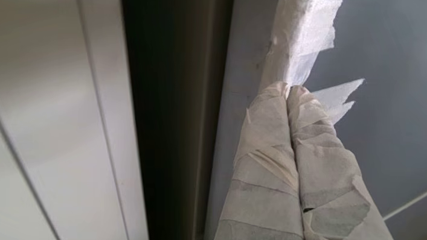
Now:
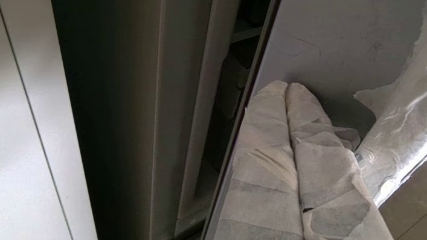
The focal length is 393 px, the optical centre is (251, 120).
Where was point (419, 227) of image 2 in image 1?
out of view
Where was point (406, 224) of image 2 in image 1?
out of view
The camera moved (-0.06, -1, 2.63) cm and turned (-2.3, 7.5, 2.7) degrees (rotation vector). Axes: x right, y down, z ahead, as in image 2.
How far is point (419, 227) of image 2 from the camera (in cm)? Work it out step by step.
In image 1: out of view, so can't triangulate
Depth by eye ≈ 138.0 cm
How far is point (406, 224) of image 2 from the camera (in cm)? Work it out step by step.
In image 1: out of view, so can't triangulate
Depth by eye ≈ 137.9 cm
